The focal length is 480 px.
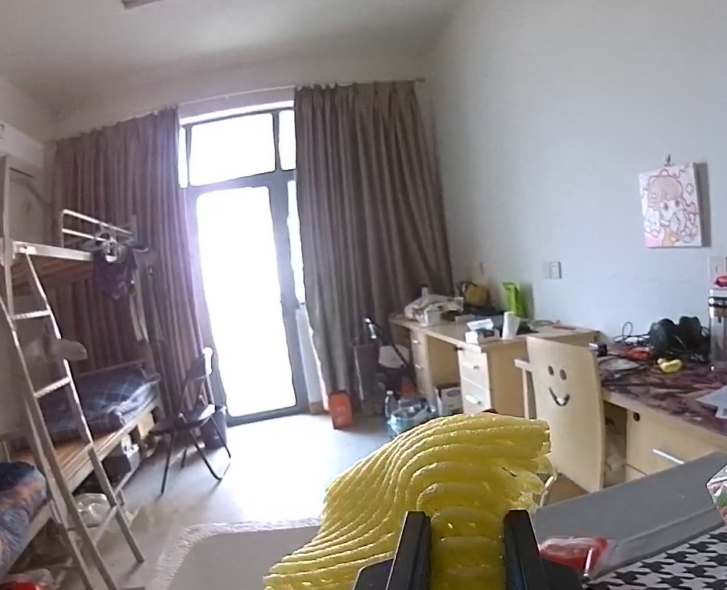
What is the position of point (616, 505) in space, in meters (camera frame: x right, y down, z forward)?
(0.323, 0.266, 0.503)

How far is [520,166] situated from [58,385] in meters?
2.53

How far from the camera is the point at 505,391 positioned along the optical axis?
1843mm

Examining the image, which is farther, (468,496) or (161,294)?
(161,294)

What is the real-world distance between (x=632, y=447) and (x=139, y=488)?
284.7 cm

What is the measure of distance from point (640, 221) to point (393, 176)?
2512 millimetres

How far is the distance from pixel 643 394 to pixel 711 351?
0.34 meters

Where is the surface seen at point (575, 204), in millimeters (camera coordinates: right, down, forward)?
(954, -460, 2036)

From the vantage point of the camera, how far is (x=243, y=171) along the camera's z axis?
3.88 metres

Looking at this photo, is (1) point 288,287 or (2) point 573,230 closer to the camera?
(2) point 573,230

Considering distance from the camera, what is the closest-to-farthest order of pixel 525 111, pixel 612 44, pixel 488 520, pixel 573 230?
pixel 488 520 < pixel 612 44 < pixel 573 230 < pixel 525 111

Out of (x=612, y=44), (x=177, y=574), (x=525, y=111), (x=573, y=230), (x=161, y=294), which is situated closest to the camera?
(x=177, y=574)

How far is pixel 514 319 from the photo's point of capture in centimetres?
196.7

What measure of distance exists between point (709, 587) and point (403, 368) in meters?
2.91

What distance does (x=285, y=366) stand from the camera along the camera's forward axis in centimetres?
388.1

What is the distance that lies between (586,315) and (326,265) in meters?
2.23

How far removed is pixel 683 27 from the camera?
1192 millimetres

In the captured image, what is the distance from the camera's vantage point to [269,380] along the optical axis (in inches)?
152.19

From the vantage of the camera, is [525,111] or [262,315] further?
[262,315]

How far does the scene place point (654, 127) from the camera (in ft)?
4.74

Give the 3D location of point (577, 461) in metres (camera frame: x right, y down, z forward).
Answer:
(0.592, 0.457, 1.166)

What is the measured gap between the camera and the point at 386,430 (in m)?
3.17

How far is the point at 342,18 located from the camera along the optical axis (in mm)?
3256
